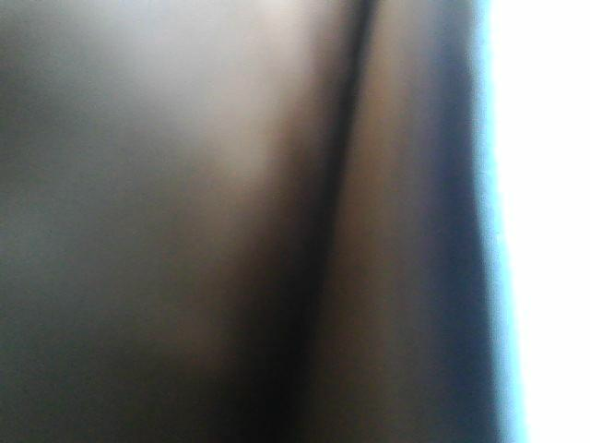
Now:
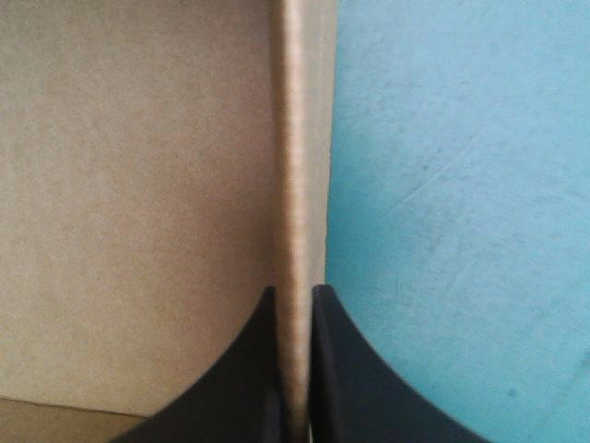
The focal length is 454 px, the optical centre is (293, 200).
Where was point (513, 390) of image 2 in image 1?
out of view
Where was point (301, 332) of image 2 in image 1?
moved
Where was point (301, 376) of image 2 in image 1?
moved
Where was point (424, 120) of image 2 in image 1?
out of view
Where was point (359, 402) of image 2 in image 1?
on the gripper
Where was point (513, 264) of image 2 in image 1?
out of view
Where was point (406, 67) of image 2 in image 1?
out of view
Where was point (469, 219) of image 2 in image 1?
out of view
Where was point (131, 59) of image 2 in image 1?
out of view
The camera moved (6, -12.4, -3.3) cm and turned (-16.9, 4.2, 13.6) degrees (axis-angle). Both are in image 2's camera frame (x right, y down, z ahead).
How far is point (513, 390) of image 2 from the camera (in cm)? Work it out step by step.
In image 1: out of view, so can't triangulate
Estimated depth ~ 21.8 cm
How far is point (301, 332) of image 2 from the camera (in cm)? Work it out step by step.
In image 1: it moved, so can't triangulate
Estimated depth ~ 9.0 cm
